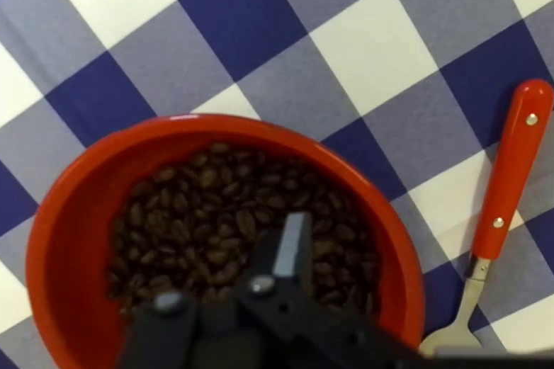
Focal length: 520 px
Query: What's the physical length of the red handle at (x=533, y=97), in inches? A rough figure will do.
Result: Approximately 3 in
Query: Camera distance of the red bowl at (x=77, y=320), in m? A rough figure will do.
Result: Approximately 0.24 m
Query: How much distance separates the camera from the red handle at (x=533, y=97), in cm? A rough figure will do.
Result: Approximately 23 cm
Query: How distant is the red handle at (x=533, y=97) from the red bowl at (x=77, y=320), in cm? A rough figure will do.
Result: Approximately 23 cm
